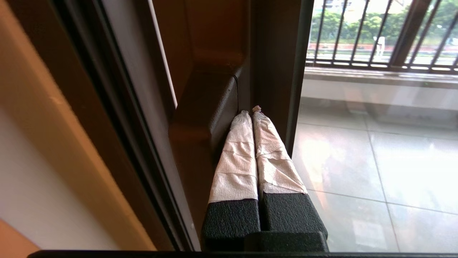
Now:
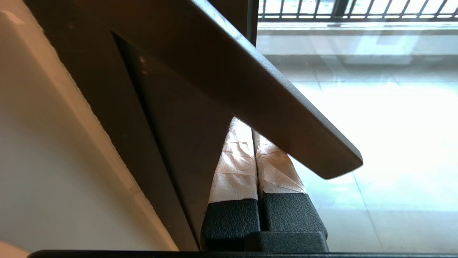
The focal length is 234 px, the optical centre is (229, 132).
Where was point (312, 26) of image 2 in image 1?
[366, 74]
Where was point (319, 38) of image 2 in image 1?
[372, 87]
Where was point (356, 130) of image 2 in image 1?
[407, 190]
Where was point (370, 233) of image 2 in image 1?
out of view
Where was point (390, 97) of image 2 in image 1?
[456, 159]
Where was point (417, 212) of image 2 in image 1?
out of view
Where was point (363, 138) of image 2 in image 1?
[414, 201]
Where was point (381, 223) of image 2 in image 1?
out of view
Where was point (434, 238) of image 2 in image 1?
out of view
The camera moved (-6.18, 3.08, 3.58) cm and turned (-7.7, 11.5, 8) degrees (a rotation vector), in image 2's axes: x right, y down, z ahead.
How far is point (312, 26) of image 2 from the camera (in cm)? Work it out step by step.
In image 1: (366, 74)
Lens distortion: small
Corrected for the turn = (366, 74) rotated by (7.7, -11.5, -8) degrees = (303, 31)
Shift in x = 303 − 312 = -9 px, too small to triangulate
Estimated depth ≈ 197.4 cm
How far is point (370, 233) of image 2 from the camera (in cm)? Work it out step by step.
In image 1: out of view, so can't triangulate
Estimated depth ≈ 108.4 cm
